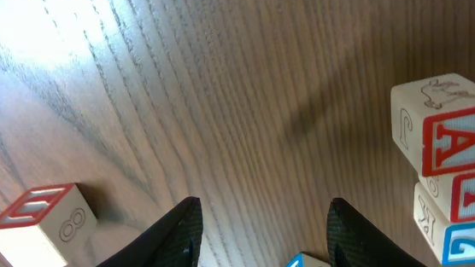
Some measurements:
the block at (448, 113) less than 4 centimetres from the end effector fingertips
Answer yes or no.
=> No
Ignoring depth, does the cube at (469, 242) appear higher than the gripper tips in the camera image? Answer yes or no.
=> No
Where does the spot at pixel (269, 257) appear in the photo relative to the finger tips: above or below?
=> Below
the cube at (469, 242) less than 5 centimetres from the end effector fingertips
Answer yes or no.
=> No
